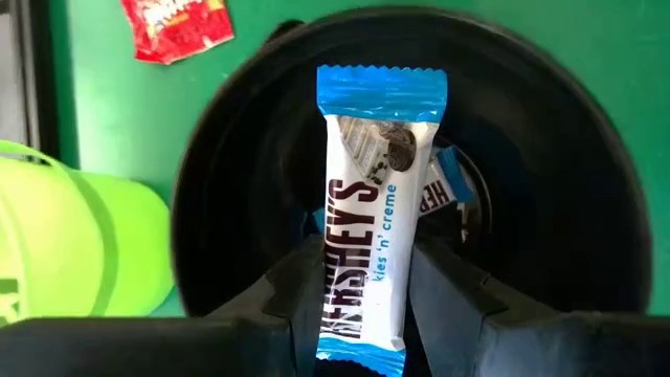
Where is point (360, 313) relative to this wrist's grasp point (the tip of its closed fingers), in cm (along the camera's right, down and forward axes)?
(-0.3, 1.6, -1.2)

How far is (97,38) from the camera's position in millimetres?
273

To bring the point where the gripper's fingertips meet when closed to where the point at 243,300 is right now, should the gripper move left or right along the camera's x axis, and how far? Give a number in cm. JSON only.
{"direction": "left", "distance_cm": 2.8}

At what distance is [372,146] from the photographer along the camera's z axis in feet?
0.282

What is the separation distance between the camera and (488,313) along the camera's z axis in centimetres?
5.9

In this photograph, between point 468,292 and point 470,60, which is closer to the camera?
point 468,292

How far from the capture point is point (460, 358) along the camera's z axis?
0.225 feet

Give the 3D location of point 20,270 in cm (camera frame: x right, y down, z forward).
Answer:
(-13.1, 3.3, 13.9)

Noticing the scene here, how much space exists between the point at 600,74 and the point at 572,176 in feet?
0.372

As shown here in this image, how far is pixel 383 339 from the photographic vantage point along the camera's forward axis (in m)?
0.101

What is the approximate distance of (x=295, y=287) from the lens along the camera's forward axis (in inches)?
2.70

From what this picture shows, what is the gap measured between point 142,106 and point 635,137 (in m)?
0.323

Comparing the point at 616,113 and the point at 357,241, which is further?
the point at 616,113

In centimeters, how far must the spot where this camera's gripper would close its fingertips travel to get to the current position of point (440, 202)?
9.8

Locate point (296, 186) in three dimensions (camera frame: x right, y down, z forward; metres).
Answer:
(-0.021, -0.003, 0.177)

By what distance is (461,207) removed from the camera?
19.1cm

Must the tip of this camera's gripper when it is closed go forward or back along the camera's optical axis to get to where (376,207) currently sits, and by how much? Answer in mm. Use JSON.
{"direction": "back", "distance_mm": 20}

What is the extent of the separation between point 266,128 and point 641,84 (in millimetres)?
193

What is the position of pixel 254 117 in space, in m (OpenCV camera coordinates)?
(-0.032, -0.029, 0.130)

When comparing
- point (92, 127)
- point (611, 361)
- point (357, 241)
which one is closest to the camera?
point (611, 361)

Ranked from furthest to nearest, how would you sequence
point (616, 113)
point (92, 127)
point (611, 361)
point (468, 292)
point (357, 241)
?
point (92, 127), point (616, 113), point (357, 241), point (468, 292), point (611, 361)

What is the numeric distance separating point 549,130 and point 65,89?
1.152 ft

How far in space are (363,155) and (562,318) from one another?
2.17 inches

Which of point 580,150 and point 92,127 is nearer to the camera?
point 580,150

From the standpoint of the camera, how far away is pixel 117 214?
19.9cm

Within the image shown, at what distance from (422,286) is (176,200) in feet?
0.283

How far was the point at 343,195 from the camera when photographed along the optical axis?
0.089 metres
